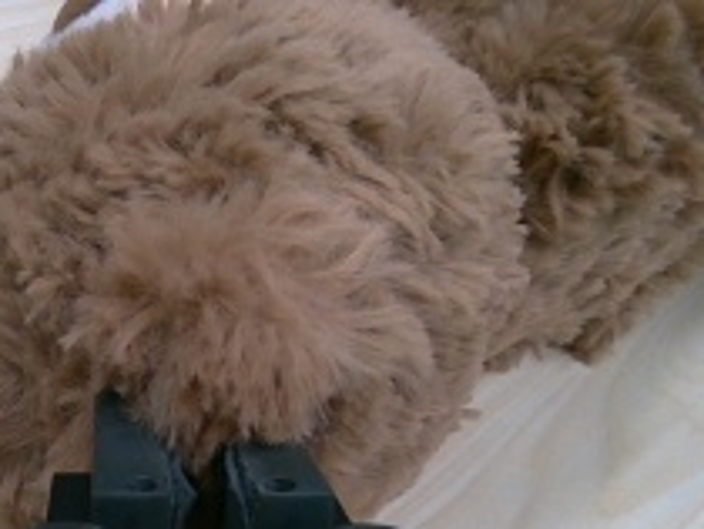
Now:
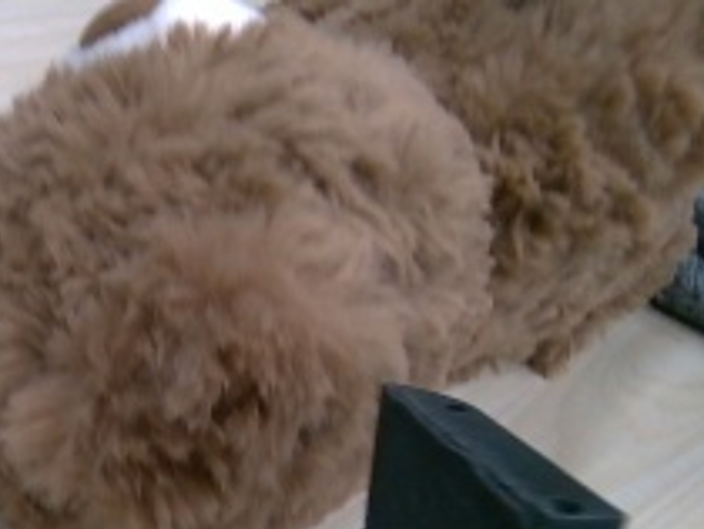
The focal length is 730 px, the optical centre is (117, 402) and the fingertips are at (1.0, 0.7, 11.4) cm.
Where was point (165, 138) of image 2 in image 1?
[137, 114]
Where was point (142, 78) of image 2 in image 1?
[110, 51]
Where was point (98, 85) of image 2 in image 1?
[63, 64]
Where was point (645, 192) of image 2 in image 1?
[702, 137]
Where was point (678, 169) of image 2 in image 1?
out of view
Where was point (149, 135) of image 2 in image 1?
[119, 112]
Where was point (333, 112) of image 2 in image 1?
[326, 68]
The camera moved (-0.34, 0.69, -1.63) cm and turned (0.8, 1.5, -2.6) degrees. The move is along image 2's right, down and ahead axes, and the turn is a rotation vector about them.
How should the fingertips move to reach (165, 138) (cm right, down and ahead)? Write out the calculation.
Match in image 1: (137, 114)
Lens distortion: too large to triangulate
Estimated depth: about 13.6 cm
Right of the camera = (x - centre x) * depth / focal length = (165 - 117) * 13.6 / 730 = 0.9 cm
Down from the camera = (y - centre y) * depth / focal length = (138 - 402) * 13.6 / 730 = -4.9 cm
Offset = (right, down, depth) - fingertips = (0.9, -4.9, 13.6) - (1.0, 0.7, 11.4) = (-0.1, -5.6, 2.2) cm
Between the fingers? no
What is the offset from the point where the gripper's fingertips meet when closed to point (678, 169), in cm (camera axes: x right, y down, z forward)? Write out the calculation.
Match in image 1: out of view, so can't triangulate
Estimated depth: about 18.1 cm
Right of the camera: about 14.1 cm
Down from the camera: about -5.9 cm
Offset = (right, down, depth) - fingertips = (14.1, -5.9, 18.1) - (1.0, 0.7, 11.4) = (13.1, -6.6, 6.7) cm
Between the fingers? no
